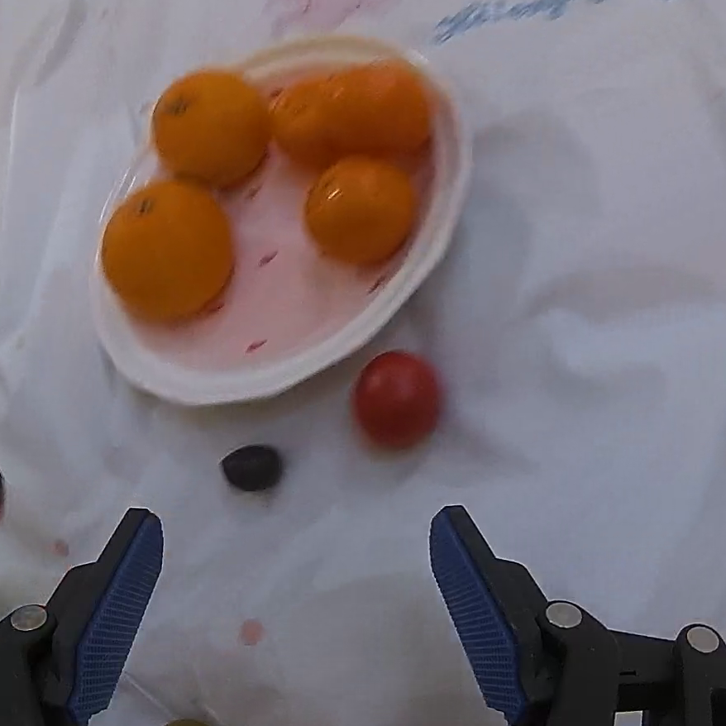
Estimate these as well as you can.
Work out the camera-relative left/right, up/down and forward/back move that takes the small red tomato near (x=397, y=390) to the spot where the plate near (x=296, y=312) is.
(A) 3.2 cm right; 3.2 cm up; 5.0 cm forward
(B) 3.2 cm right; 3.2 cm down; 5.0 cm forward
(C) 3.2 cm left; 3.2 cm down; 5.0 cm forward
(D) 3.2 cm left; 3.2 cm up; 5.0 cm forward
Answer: D
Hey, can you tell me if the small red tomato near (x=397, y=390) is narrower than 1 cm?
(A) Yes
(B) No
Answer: B
